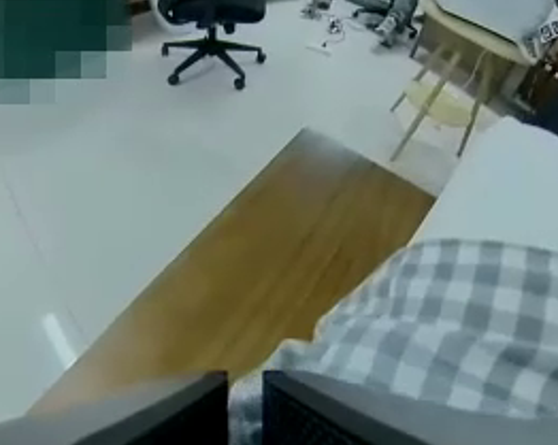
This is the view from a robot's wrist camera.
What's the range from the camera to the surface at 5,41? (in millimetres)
~1267 mm
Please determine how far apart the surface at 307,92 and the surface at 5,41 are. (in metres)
~1.798 m
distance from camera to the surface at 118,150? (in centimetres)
~135.6 cm
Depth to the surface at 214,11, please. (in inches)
~58.1 in
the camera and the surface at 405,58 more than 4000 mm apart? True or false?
False
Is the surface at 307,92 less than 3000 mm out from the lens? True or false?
True
